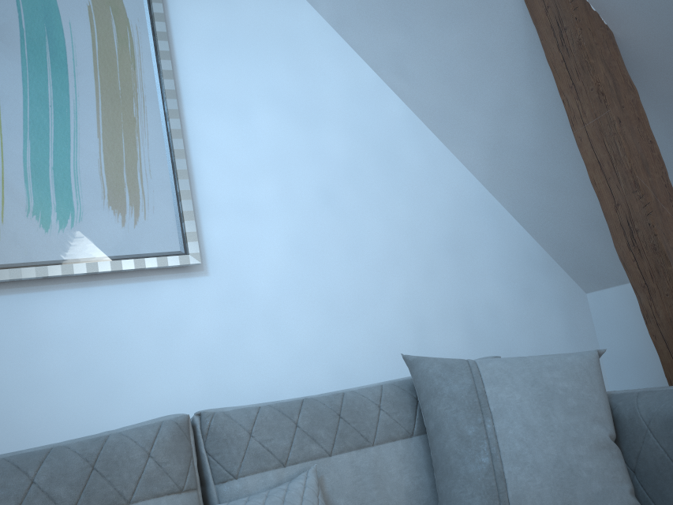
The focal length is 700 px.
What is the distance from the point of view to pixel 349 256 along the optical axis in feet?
8.53

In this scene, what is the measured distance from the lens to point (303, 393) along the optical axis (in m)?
2.39

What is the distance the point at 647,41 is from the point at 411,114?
100 cm

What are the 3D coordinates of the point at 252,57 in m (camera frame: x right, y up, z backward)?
(-0.31, 0.73, -2.62)

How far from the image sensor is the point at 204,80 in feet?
8.21

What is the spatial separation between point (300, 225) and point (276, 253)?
5.8 inches

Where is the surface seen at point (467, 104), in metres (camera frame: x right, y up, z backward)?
(0.50, 0.57, -2.71)

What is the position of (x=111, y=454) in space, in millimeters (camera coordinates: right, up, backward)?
(-476, -429, -1472)

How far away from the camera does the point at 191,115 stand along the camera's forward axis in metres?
2.45

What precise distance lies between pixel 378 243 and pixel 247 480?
4.18 feet

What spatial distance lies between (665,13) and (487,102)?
2.40 feet

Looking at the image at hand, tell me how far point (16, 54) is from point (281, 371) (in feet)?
4.35

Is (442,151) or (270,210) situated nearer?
(270,210)

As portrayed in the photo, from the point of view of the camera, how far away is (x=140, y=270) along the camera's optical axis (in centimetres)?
223

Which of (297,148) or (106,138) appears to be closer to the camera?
(106,138)

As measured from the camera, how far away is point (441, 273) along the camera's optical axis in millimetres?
2771

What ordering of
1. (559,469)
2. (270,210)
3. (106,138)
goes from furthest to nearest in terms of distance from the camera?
(270,210)
(106,138)
(559,469)

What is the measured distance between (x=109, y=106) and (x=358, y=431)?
134cm

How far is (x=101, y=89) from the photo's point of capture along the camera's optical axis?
229 cm

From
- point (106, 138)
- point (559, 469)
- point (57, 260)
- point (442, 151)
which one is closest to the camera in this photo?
point (559, 469)

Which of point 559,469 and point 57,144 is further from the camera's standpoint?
point 57,144

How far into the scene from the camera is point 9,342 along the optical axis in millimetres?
2010

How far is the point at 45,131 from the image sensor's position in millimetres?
2171
